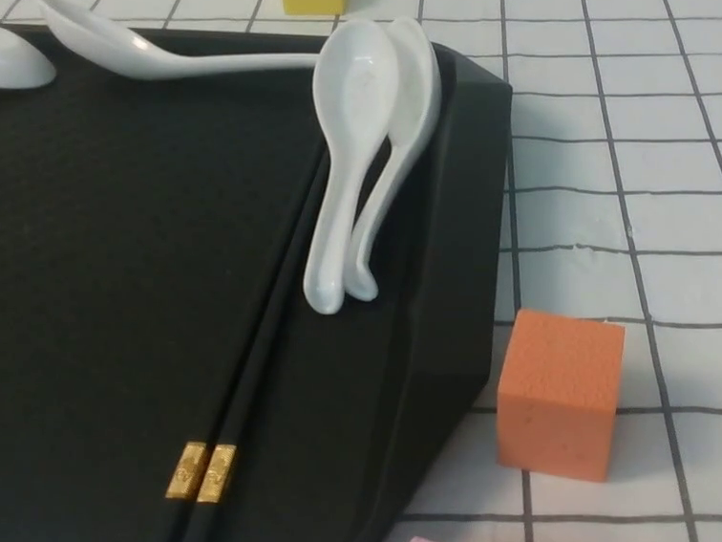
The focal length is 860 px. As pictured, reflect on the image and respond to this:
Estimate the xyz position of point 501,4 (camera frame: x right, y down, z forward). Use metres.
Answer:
(0.079, -0.150, 0.481)

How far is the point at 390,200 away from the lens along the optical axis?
333 millimetres

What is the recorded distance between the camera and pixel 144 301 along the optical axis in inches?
12.74

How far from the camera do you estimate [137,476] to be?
0.883 ft

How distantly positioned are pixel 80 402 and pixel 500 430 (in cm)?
13.8

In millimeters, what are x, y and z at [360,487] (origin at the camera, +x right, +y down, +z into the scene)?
(0, 64, 257)

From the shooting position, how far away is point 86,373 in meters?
0.301

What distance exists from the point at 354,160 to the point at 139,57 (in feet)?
0.419

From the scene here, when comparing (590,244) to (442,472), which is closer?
(442,472)

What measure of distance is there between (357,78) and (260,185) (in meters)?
0.066

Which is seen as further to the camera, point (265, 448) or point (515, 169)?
point (515, 169)

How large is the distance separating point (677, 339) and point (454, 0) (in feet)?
0.885

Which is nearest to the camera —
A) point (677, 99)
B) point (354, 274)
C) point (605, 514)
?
point (605, 514)

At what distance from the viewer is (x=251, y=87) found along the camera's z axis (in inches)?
16.62

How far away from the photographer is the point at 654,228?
334 millimetres

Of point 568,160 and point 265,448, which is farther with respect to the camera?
point 568,160

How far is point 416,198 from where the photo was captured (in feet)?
1.152

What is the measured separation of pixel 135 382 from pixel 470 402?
115 millimetres

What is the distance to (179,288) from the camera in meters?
0.327

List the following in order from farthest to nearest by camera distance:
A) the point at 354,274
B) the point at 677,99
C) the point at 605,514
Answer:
the point at 677,99
the point at 354,274
the point at 605,514

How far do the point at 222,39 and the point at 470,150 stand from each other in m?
0.162

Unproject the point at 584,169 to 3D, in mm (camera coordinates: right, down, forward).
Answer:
(96, -44, 365)

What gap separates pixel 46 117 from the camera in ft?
1.367
